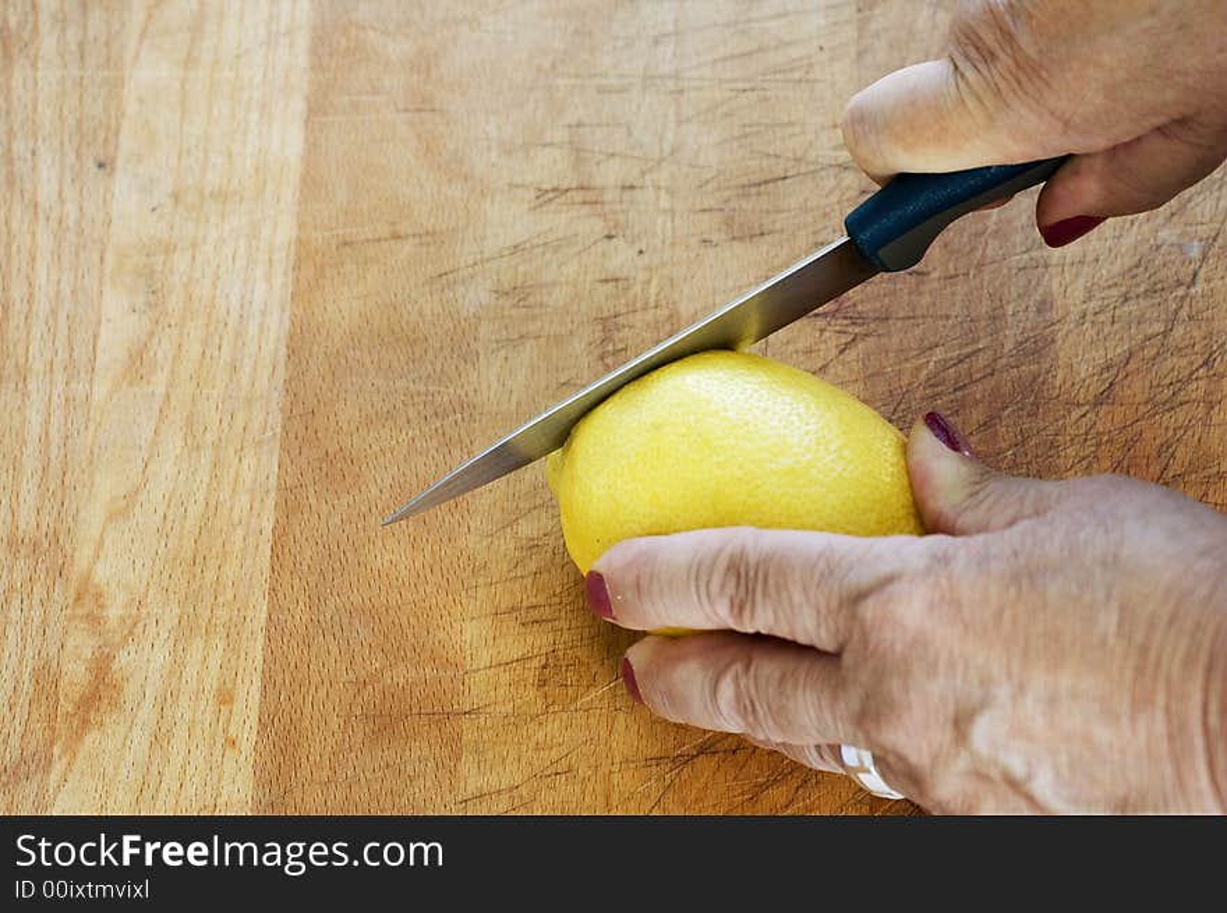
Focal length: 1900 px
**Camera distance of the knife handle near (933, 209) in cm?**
43.0

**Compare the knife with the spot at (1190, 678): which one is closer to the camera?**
spot at (1190, 678)

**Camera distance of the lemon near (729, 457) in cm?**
41.4

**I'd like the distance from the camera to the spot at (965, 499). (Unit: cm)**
41.5

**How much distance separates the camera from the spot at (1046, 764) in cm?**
38.3

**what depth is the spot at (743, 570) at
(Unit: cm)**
40.1

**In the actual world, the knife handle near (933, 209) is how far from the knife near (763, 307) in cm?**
4.7

